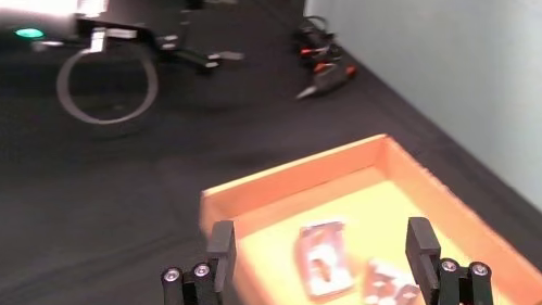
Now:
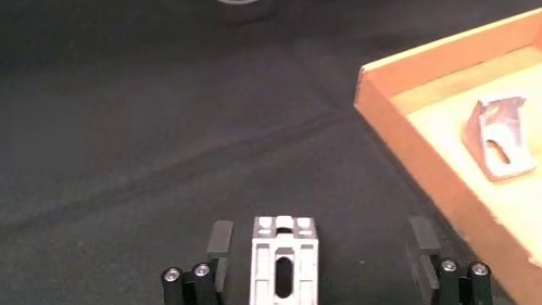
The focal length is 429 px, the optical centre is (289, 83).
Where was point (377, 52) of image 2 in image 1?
[233, 171]
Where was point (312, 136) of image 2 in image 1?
[154, 256]
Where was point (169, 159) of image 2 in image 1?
[2, 283]
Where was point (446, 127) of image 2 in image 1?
[282, 246]
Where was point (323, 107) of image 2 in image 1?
[171, 227]
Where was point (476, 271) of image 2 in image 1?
on the gripper
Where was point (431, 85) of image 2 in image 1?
[277, 204]
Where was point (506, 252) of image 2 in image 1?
out of view
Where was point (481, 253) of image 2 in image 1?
out of view
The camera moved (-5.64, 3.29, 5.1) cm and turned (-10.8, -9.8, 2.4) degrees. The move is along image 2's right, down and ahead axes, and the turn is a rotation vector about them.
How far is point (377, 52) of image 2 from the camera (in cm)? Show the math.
Match in image 1: (233, 171)
Lens distortion: small
Corrected for the turn = (233, 171) rotated by (10.8, 9.8, -2.4) degrees = (309, 89)
Shift in x = 309 - 377 = -68 px
Pixels from centre = 309 - 289 = 20 px
Depth = (focal length * move right - pixels from centre * move ahead) / shift = (429 * (-5.64) - 20 * 5.1) / (-68) = (-2419.56 - 102) / (-68) = -2521.56 / (-68) = 37.1 cm
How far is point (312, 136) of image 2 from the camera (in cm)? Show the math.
Match in image 1: (154, 256)
Lens distortion: small
Corrected for the turn = (154, 256) rotated by (10.8, 9.8, -2.4) degrees = (241, 167)
Shift in x = 241 - 312 = -71 px
Pixels from centre = 241 - 289 = -48 px
Depth = (focal length * move right - pixels from centre * move ahead) / shift = (429 * (-5.64) - (-48) * 5.1) / (-71) = (-2419.56 - (-244.8)) / (-71) = -2174.76 / (-71) = 30.6 cm
